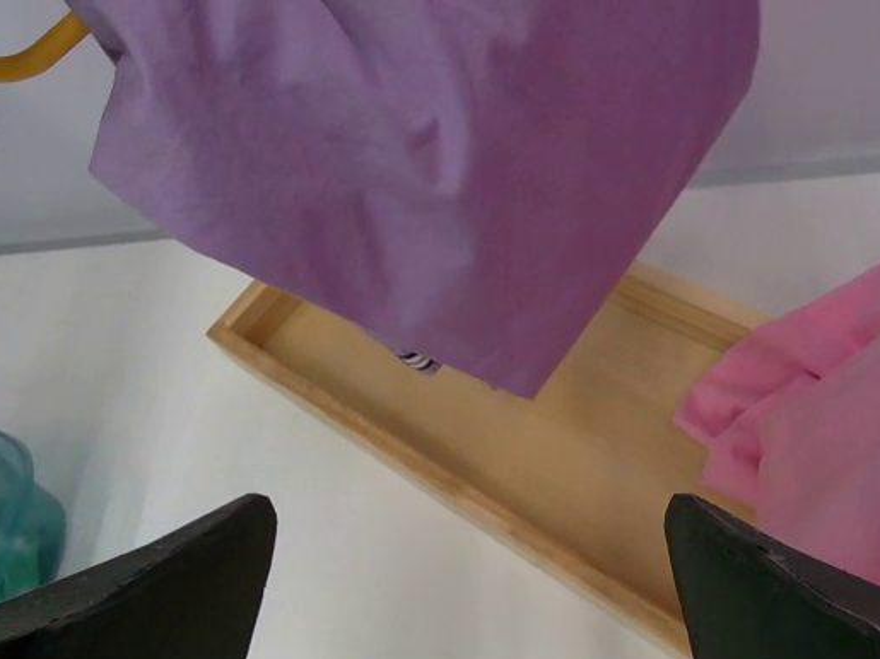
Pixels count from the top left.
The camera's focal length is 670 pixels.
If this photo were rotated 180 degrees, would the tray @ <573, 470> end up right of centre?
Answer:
No
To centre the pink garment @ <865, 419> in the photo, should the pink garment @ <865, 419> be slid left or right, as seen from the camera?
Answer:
Left
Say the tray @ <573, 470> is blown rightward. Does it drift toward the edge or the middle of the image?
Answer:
The edge
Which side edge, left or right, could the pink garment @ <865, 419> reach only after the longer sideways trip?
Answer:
Left
